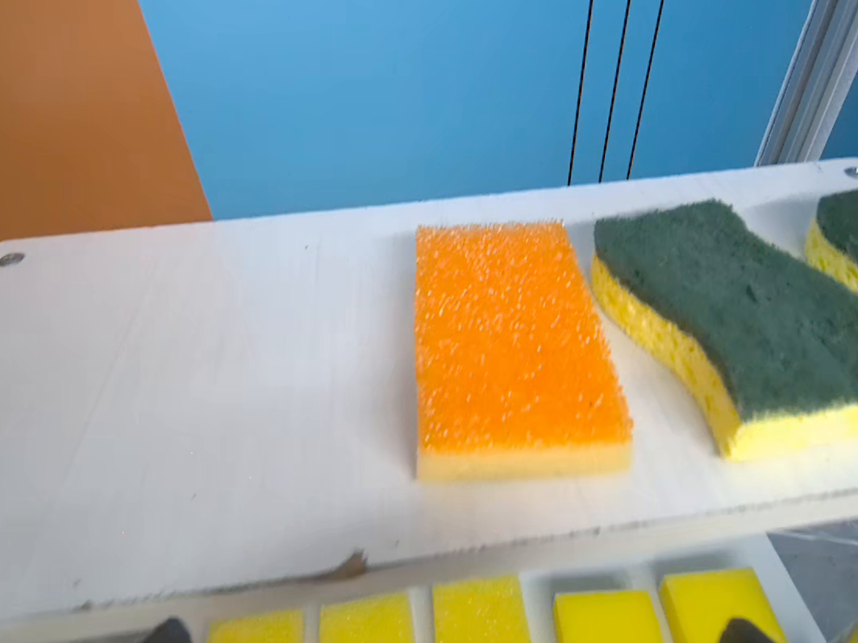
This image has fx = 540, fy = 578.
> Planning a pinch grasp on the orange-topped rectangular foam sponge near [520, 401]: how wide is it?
2.6 inches
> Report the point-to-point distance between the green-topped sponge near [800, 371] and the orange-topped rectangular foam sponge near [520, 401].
3.6 inches
